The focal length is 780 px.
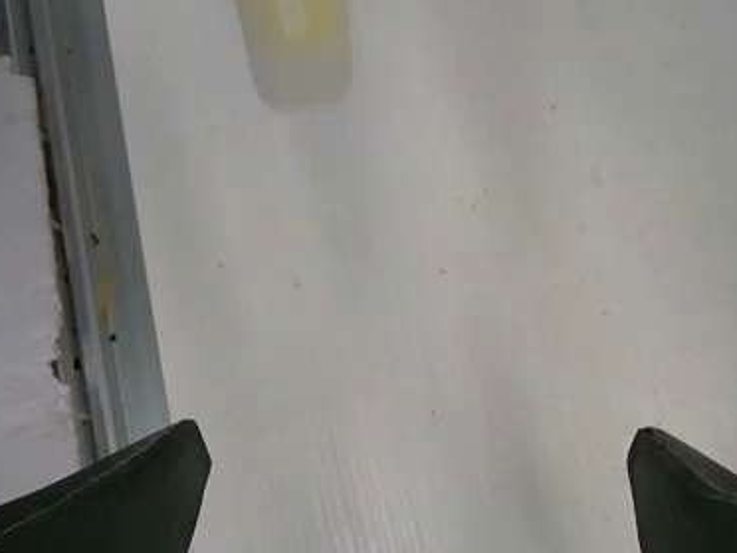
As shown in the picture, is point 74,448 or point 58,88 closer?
point 74,448

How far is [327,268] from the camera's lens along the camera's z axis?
0.354 m

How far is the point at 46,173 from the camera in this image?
40.3 cm

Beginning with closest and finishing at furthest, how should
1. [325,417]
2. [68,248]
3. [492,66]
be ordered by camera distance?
[325,417] < [492,66] < [68,248]

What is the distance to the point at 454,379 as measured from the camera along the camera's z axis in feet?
1.070

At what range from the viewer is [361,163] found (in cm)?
36.4

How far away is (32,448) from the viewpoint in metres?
0.360

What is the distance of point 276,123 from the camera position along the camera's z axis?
14.94 inches

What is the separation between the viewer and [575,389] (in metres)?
0.313

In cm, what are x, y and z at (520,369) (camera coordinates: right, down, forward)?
(6.4, 3.9, 32.1)

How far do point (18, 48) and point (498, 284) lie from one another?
0.912 ft

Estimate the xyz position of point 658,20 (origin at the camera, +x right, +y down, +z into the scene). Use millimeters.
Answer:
(131, -115, 349)

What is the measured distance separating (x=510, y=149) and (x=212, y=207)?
14.0cm

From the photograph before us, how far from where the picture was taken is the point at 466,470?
0.315 meters

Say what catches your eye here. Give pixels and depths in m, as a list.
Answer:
- metal rail (72, 268): 0.387 m

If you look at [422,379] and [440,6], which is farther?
[440,6]

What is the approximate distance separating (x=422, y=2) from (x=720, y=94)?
0.470 feet

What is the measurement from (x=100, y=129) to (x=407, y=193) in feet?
0.525
